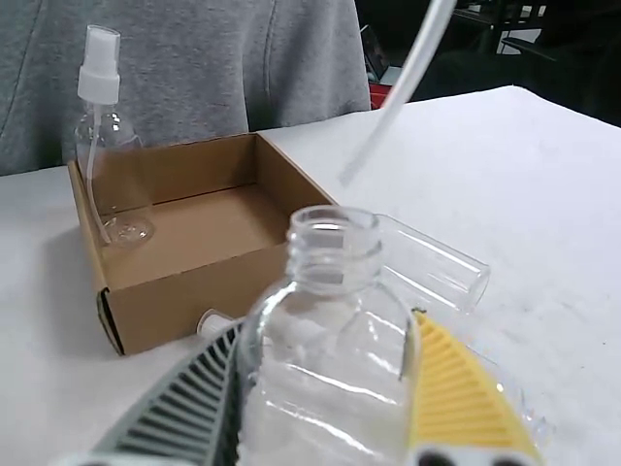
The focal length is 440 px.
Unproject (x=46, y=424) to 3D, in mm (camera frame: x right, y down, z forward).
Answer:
(-151, 109, 248)

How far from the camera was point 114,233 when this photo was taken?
0.37 m

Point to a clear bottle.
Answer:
(324, 320)

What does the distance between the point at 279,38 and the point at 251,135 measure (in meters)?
0.14

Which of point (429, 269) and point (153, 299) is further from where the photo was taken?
point (429, 269)

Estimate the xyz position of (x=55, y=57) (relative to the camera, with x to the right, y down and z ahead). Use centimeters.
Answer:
(-23.6, -16.1, 40.4)

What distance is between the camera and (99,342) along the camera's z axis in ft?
0.97

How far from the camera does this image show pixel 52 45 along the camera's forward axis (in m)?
0.40

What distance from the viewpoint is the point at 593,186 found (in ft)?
1.66

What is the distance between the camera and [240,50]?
0.48 m

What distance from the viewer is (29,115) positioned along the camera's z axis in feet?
1.41

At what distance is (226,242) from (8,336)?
0.560 feet

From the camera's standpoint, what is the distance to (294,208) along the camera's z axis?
40.4 centimetres

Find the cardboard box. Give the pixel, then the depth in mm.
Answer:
(194,291), 282 mm

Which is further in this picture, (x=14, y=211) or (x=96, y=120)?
(x=14, y=211)

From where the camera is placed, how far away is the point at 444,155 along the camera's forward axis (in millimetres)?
556

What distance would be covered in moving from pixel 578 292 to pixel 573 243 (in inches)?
2.84

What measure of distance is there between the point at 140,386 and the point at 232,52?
0.35 metres
